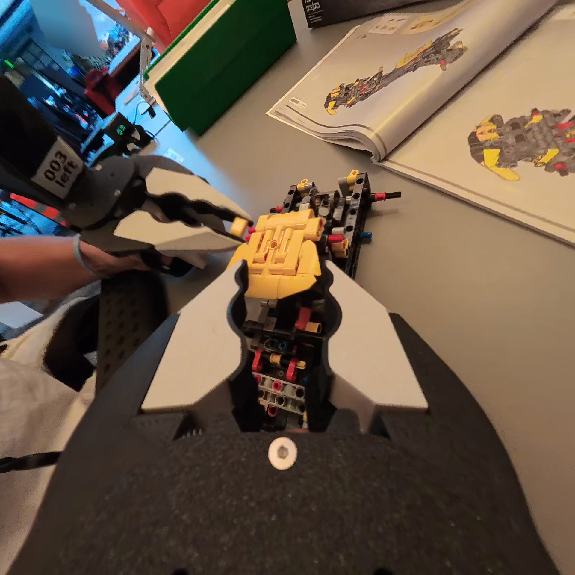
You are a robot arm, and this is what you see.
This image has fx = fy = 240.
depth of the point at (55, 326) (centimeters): 43.5
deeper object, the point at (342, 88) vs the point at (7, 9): point at (7, 9)
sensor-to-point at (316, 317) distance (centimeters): 16.1
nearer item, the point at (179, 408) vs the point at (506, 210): point at (179, 408)
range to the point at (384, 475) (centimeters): 4.6
